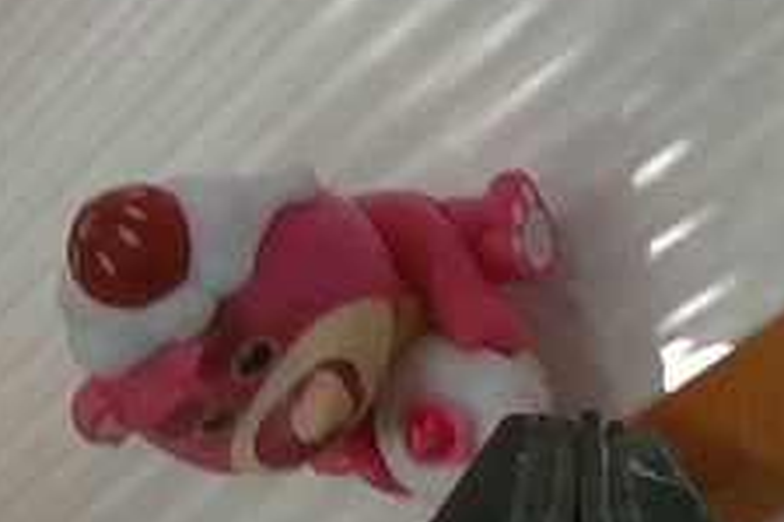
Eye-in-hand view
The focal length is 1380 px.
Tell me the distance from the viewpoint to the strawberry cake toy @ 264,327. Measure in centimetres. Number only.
15.2

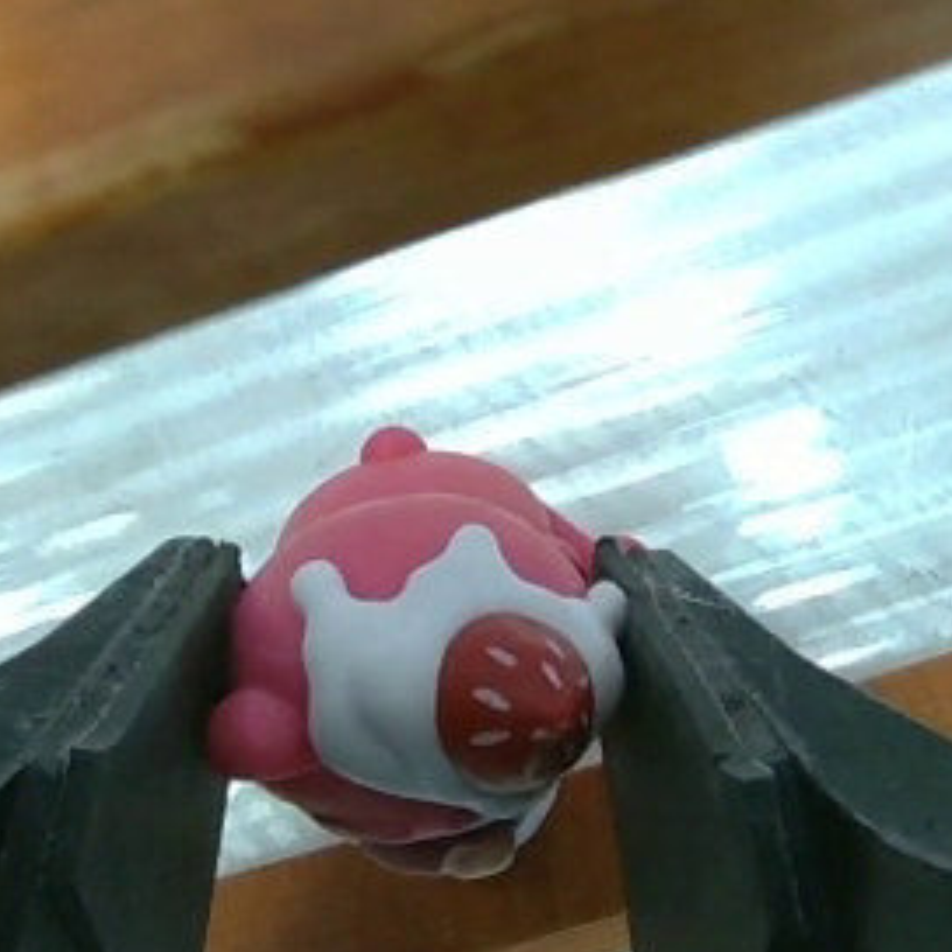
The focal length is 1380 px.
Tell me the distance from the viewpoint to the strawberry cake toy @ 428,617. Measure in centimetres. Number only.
11.9

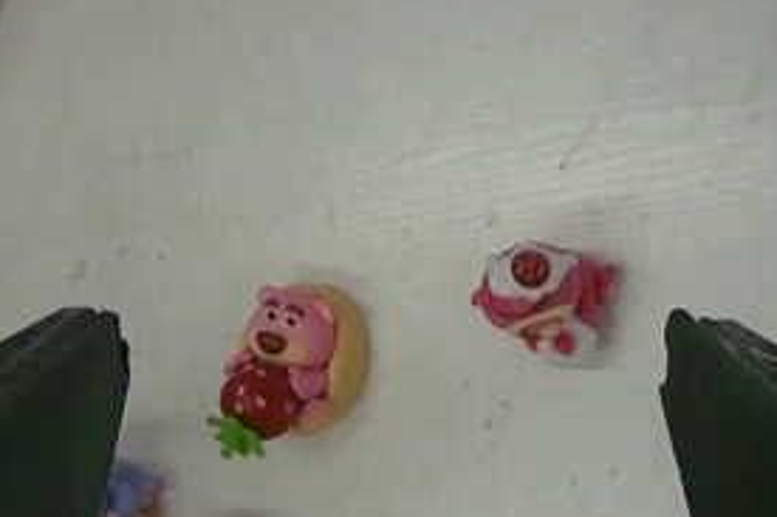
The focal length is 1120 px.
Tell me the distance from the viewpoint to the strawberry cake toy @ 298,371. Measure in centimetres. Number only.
44.1

